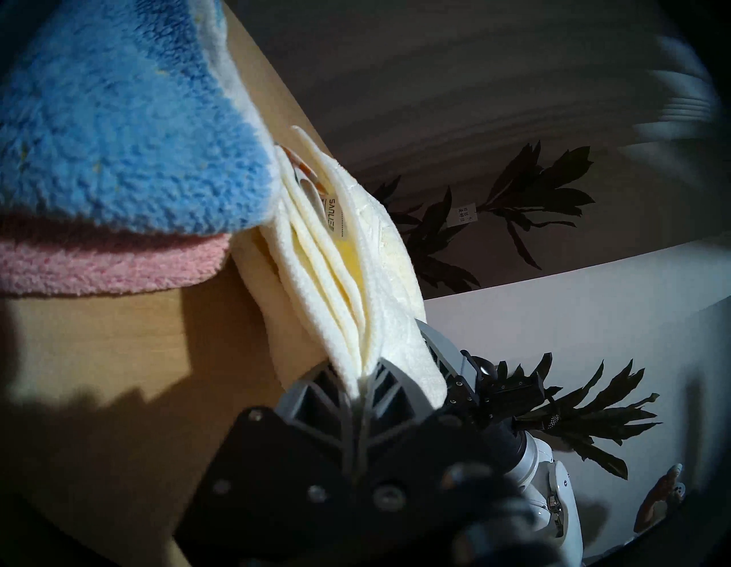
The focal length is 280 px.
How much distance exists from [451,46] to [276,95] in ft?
2.420

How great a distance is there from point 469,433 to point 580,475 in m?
1.527

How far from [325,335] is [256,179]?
6.0cm

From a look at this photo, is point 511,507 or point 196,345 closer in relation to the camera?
point 511,507

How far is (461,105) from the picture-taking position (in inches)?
35.14

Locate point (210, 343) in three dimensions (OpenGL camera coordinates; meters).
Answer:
(-0.071, -0.029, -0.126)

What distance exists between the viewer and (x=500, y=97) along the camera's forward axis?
0.869m

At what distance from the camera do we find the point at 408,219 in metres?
1.174

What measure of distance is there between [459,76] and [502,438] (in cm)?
97.4

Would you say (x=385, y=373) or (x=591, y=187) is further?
(x=591, y=187)

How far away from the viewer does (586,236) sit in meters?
1.063

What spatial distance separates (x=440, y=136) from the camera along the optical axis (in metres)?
1.023

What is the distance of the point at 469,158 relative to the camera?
116.2 centimetres

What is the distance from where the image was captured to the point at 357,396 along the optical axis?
0.100m

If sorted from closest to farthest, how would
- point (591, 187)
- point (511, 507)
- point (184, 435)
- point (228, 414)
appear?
1. point (511, 507)
2. point (184, 435)
3. point (228, 414)
4. point (591, 187)

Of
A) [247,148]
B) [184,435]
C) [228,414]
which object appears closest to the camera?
[247,148]

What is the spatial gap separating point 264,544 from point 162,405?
0.079m

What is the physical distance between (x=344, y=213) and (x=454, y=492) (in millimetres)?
119

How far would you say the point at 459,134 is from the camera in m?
1.020

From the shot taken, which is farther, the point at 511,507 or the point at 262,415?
the point at 262,415

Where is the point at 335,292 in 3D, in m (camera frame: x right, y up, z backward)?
(-0.010, -0.004, -0.115)

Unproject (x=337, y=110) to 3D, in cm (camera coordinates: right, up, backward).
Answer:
(-7.6, 56.1, -86.6)

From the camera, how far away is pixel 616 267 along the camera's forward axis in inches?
27.15
